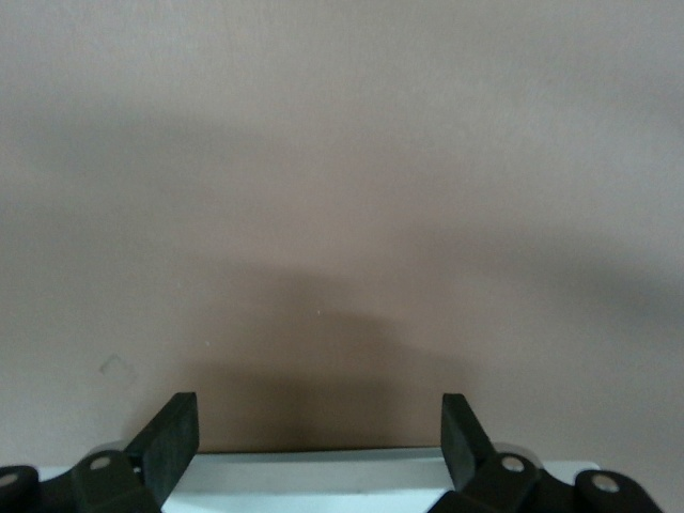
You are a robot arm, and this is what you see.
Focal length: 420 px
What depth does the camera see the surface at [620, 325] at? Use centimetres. About 27.7 cm from the camera.
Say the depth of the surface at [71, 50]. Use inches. Approximately 9.0 in.
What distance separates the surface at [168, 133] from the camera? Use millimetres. Looks like 242 mm.
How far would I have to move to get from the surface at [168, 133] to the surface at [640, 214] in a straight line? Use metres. approx 0.290 m
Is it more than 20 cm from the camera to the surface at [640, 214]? Yes
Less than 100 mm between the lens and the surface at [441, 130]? No
